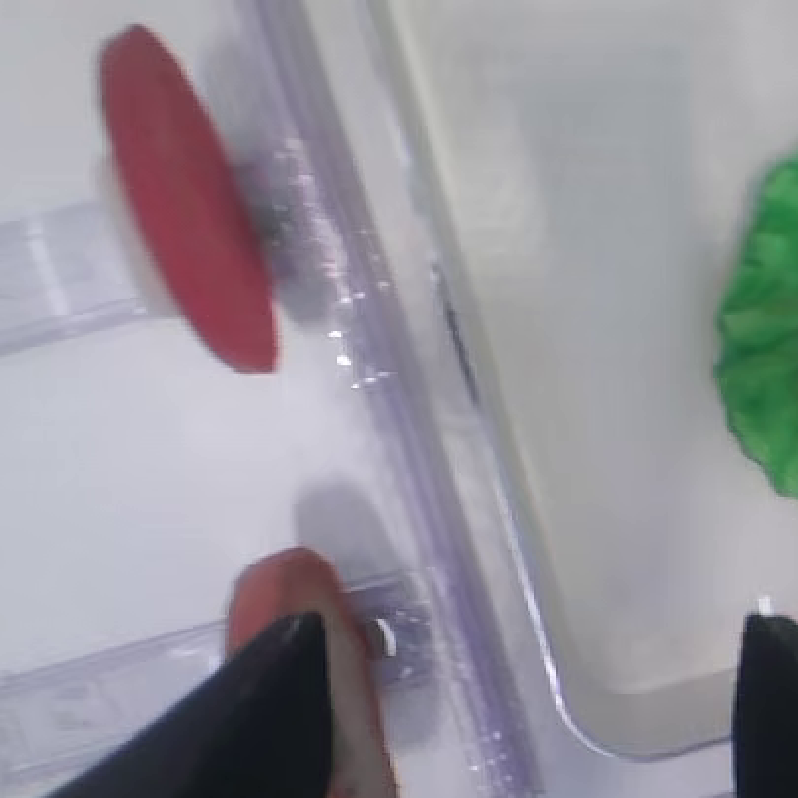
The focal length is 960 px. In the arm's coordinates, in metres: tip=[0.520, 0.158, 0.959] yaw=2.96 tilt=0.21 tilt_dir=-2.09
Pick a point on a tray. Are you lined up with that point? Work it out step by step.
Tray: at (596, 138)
Spot straight below the gripper: (484, 423)
Gap right in the picture ≈ 0.033 m
Gap up in the picture ≈ 0.082 m
Picture right, in the arm's axes = (cos(yaw), sin(yaw)) = (cos(2.96), sin(2.96)) = (-0.984, 0.181)
Picture up, in the arm's axes = (-sin(yaw), cos(yaw)) = (-0.181, -0.984)
Move = gap right × picture right + gap up × picture up = 0.033 × (-0.984, 0.181) + 0.082 × (-0.181, -0.984) = (-0.047, -0.075) m
Goal = tip + move = (0.520, 0.158) + (-0.047, -0.075) = (0.473, 0.083) m
Length of the move = √((-0.047)² + (-0.075)²) = 0.089 m
Lined up (within 0.02 m)? 0.089 ≥ 0.02, so no
